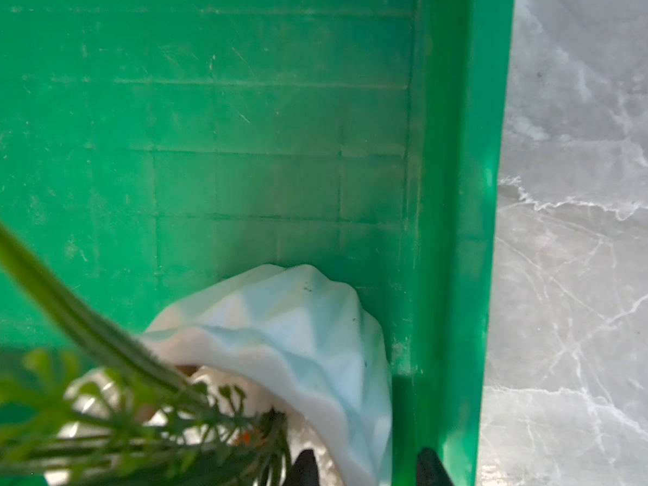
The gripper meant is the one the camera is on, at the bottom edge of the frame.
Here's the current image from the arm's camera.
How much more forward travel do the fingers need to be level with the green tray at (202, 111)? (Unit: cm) about 10.5 cm
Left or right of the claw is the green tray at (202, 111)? left
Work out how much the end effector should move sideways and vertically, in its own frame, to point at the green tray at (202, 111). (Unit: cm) 7.3 cm to the left; 7.2 cm up
